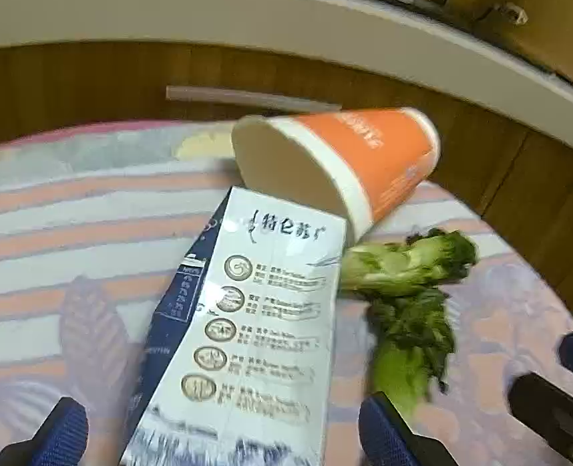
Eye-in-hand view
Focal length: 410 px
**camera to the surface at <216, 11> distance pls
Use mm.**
263 mm from the camera.

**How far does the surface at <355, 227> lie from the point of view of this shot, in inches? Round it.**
Looks like 7 in.

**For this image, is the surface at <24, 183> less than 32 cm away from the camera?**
Yes

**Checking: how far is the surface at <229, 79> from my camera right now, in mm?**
I'd say 313 mm.

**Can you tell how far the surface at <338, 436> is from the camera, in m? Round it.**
Somewhere near 0.15 m.

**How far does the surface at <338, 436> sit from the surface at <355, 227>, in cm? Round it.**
Roughly 9 cm in a straight line.

